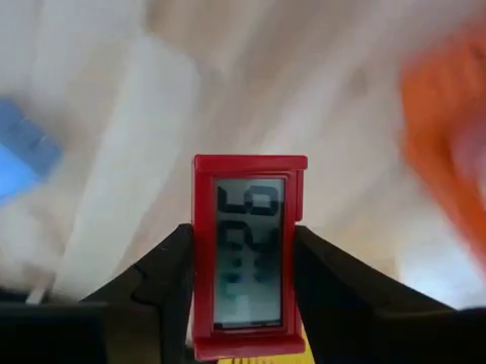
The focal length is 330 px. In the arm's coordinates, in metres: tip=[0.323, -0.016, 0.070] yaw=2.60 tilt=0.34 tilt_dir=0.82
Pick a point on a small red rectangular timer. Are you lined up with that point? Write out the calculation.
Small red rectangular timer: at (248, 252)
Where the gripper would land: (242, 240)
Gap right in the picture ≈ 0.001 m
Gap up in the picture ≈ 0.005 m, ignoring height (the point only appears below the landing spot because of the viewpoint)
Picture right, in the arm's axes = (cos(yaw), sin(yaw)) = (cos(2.60), sin(2.60)) = (-0.857, 0.516)
Picture up, in the arm's axes = (-sin(yaw), cos(yaw)) = (-0.516, -0.857)
Move = gap right * picture right + gap up * picture up = 0.001 * (-0.857, 0.516) + 0.005 * (-0.516, -0.857) = (-0.003, -0.004) m
Target = tip + move = (0.323, -0.016) + (-0.003, -0.004) = (0.320, -0.020) m
Length of the move = sqrt((-0.003)^2 + (-0.004)^2) = 0.005 m
Lined up (within 0.02 m)? 0.005 < 0.02, so yes
